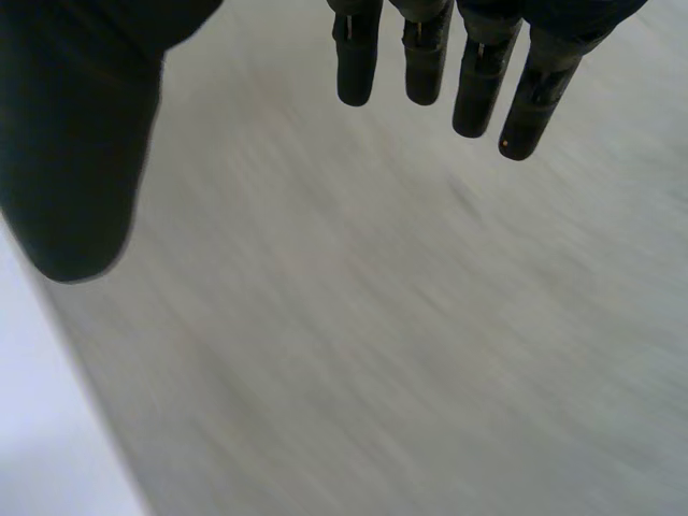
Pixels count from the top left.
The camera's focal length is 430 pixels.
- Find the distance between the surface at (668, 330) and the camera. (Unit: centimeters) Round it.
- 56 centimeters
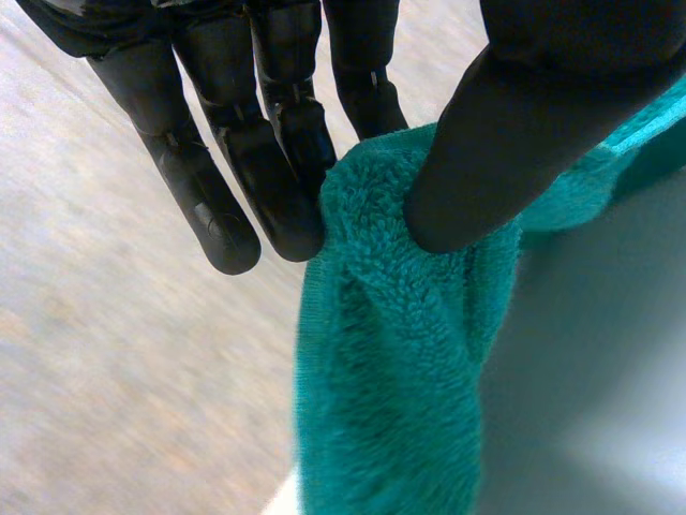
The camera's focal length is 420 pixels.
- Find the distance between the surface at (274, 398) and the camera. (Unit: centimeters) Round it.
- 63 centimeters
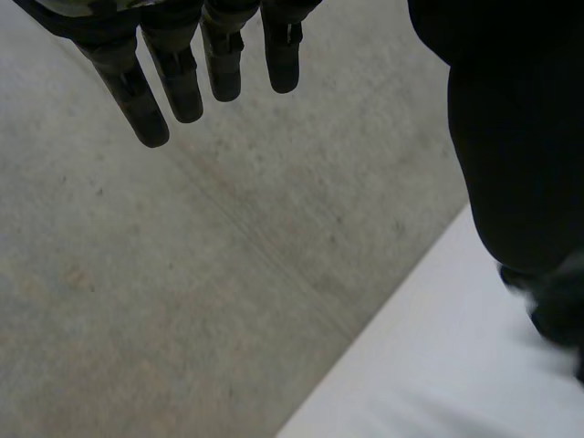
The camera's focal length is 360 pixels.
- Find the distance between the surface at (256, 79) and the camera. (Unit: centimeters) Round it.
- 70 centimeters
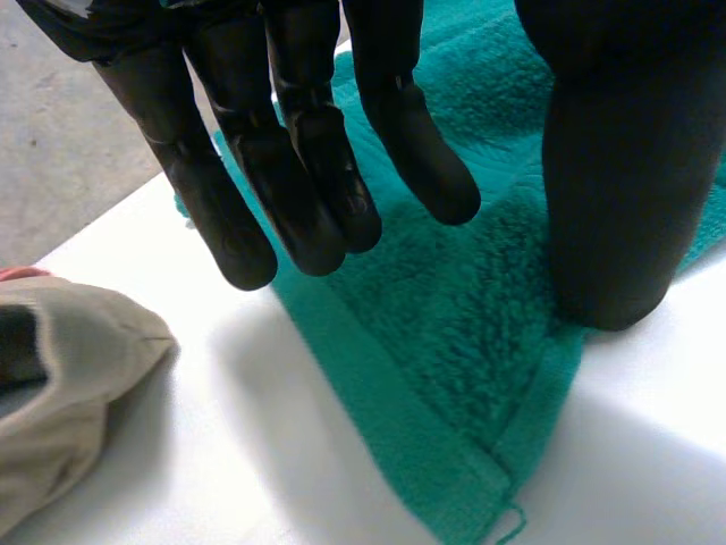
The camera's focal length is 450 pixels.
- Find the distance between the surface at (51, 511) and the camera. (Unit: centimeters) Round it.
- 13 centimeters
